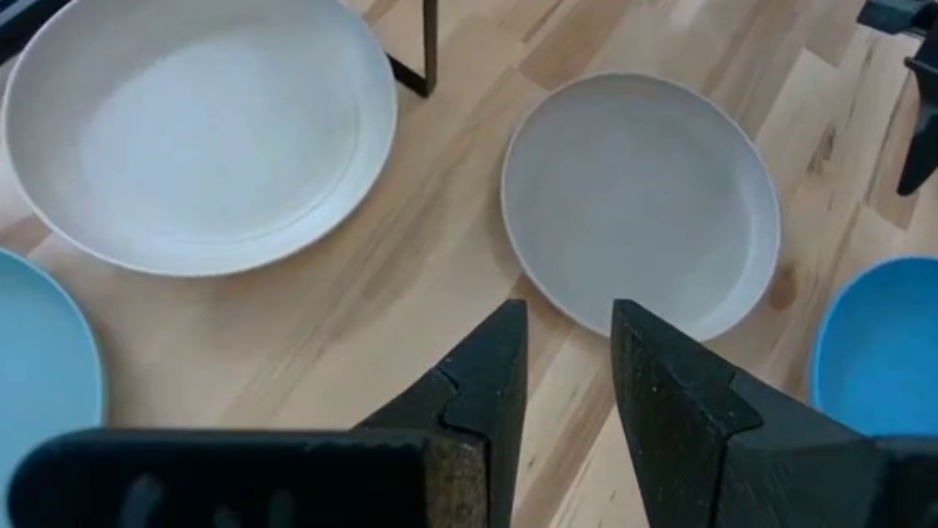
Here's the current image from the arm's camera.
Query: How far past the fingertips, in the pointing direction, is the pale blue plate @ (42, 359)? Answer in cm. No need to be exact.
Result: 13
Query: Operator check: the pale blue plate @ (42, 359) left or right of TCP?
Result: left
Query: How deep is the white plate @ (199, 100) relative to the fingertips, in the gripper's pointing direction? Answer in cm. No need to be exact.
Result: 24
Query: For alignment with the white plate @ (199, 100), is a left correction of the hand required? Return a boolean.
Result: true
